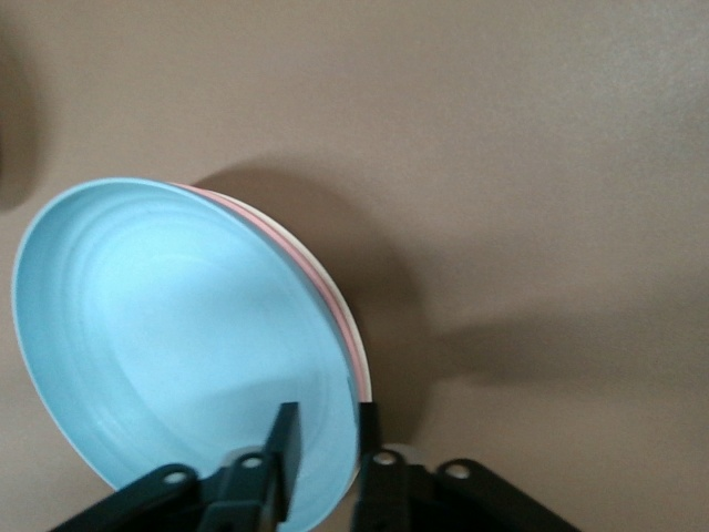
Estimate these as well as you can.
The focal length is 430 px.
the blue plate located at (166, 331) distance from viewpoint: 0.221 m
the spot at pixel (217, 457)-the spot at pixel (510, 120) closer to camera: The spot at pixel (510, 120)
the spot at pixel (636, 395) distance to camera: 0.179 m
distance from camera to the spot at pixel (602, 120): 0.165 m
Distance (the blue plate located at (166, 331), the spot at pixel (454, 67)): 0.187 m
the spot at pixel (636, 395) / the spot at pixel (510, 120) distance: 0.127 m
closer to viewer the spot at pixel (454, 67) vs the spot at pixel (246, 102): The spot at pixel (454, 67)
the spot at pixel (113, 369) z-depth: 0.232 m
